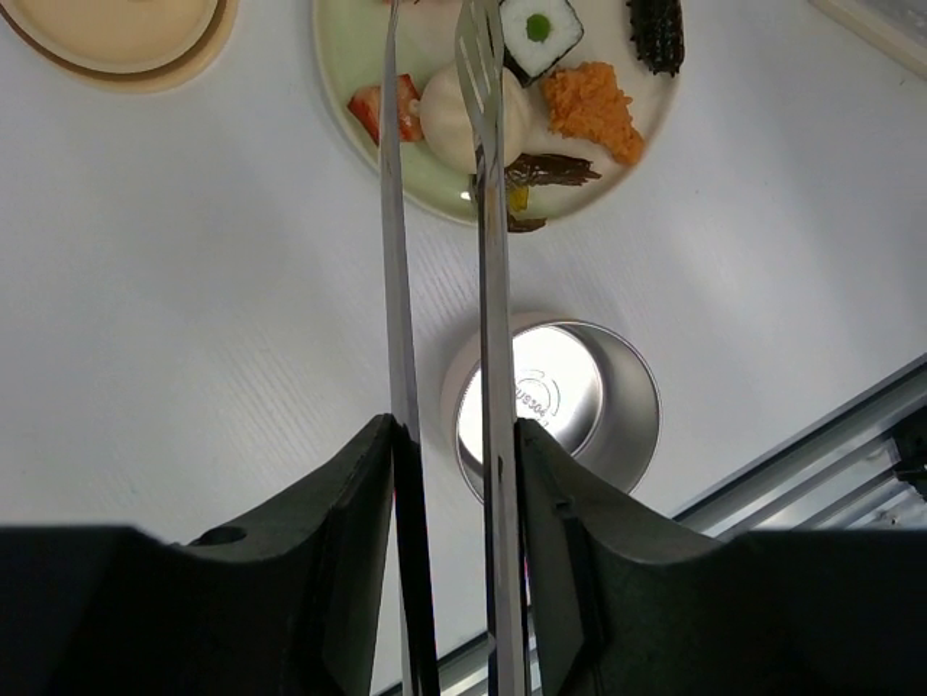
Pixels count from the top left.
Question: How far to the left or right of where the gripper is pointing is the plate at pixel column 349, row 28?
(A) 61 millimeters to the right (B) 61 millimeters to the left
Answer: (B)

Question: Does the TCP fall short of the plate at pixel column 349, row 28 after 160 millimeters along its heading?
(A) No (B) Yes
Answer: (B)

